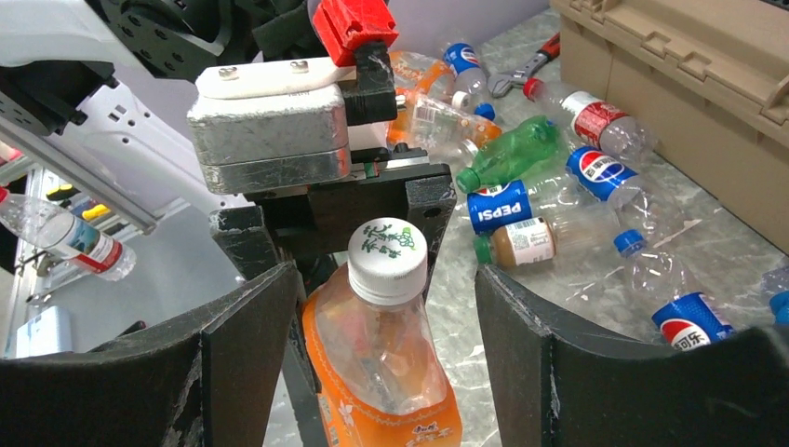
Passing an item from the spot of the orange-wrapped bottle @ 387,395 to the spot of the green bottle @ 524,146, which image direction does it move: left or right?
right

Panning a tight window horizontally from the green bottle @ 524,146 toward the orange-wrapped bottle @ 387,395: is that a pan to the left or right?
left

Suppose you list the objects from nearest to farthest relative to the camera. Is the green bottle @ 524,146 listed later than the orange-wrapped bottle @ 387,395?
yes

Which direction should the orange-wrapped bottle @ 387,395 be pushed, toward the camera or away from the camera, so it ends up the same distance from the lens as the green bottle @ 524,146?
away from the camera

